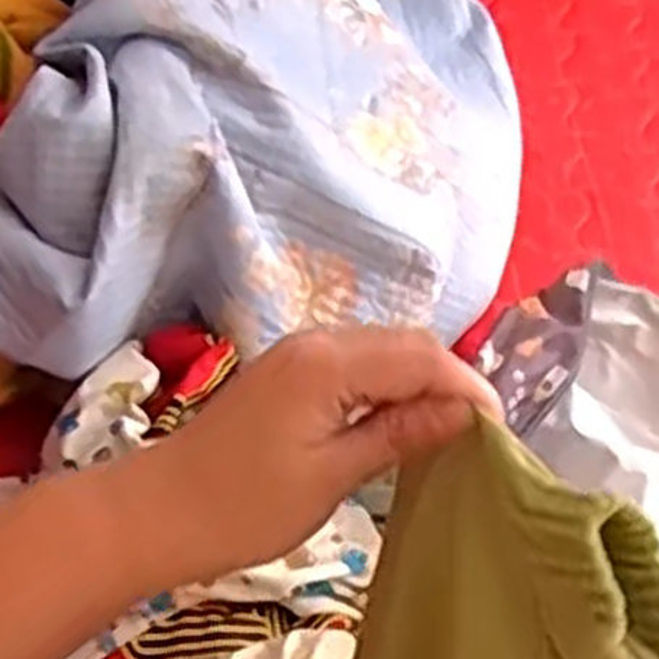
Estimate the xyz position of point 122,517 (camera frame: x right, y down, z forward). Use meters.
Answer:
(-0.068, 0.061, 0.385)

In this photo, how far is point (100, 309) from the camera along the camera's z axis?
1023 mm

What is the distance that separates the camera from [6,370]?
1.109 m

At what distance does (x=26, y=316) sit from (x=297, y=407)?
67.0 centimetres

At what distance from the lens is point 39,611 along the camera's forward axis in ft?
1.257

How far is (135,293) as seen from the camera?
1060mm

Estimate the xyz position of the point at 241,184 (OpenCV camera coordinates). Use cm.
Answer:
(-8.2, -13.4, 105.1)

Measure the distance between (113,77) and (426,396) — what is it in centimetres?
73.9

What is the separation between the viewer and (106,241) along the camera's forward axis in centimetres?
98.5

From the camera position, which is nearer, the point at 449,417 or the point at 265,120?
the point at 449,417

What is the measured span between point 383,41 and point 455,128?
17.1cm

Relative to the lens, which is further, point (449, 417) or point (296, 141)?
point (296, 141)

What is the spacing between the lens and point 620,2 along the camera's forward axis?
1.695 m

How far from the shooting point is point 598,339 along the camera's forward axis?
1.318 metres

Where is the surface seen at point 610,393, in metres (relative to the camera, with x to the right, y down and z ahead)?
(0.309, 0.066, 1.321)

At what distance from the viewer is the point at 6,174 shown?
1026 millimetres

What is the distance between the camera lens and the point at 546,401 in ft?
3.834

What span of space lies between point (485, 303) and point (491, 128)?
0.833ft

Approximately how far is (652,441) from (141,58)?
25.03 inches

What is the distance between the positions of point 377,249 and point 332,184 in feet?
0.284
